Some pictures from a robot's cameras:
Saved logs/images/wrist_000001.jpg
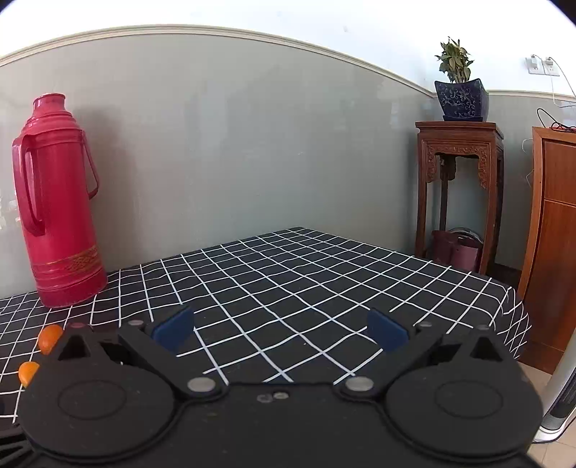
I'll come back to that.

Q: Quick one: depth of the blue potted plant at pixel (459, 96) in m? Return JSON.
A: {"estimate_m": 0.661}
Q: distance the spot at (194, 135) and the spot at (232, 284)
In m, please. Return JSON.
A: {"estimate_m": 0.342}
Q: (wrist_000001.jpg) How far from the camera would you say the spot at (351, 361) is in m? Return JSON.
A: {"estimate_m": 0.213}
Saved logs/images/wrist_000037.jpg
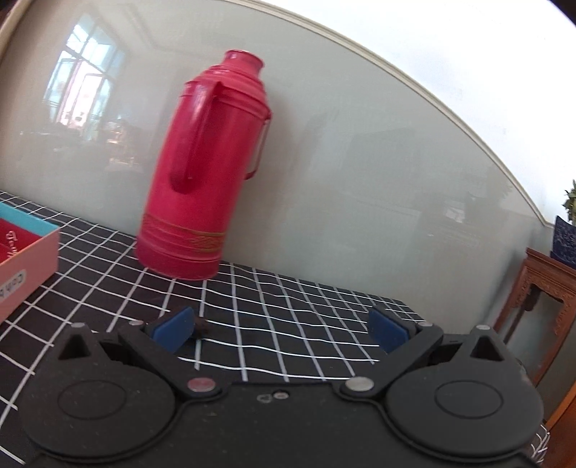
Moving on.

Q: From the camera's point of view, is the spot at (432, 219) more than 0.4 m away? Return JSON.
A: {"estimate": true}
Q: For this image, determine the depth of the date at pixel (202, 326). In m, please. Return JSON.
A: {"estimate_m": 0.270}
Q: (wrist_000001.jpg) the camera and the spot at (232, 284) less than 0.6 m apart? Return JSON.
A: {"estimate": true}
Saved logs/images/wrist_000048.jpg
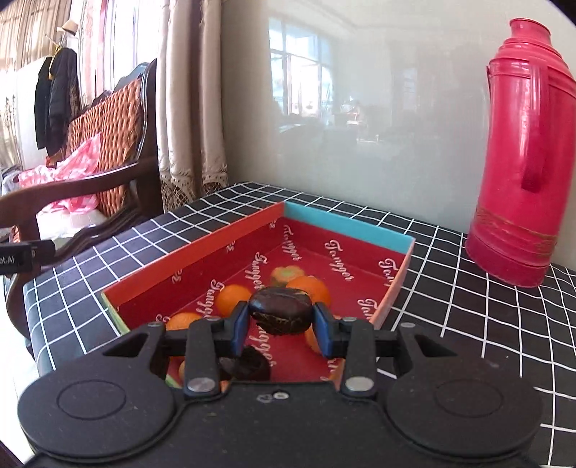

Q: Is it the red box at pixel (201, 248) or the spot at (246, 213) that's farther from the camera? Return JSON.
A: {"estimate": "spot at (246, 213)"}
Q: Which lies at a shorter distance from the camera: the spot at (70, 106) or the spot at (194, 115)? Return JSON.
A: {"estimate": "spot at (194, 115)"}
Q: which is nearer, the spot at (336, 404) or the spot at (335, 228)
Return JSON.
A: {"estimate": "spot at (336, 404)"}
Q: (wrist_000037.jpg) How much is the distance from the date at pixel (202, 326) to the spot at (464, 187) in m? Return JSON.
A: {"estimate_m": 0.740}
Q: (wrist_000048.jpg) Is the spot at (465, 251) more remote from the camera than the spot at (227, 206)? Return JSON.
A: {"estimate": false}
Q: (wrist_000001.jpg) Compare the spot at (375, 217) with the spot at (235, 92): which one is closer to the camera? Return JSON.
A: {"estimate": "spot at (235, 92)"}
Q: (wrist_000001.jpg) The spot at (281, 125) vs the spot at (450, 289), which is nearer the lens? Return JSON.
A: {"estimate": "spot at (450, 289)"}
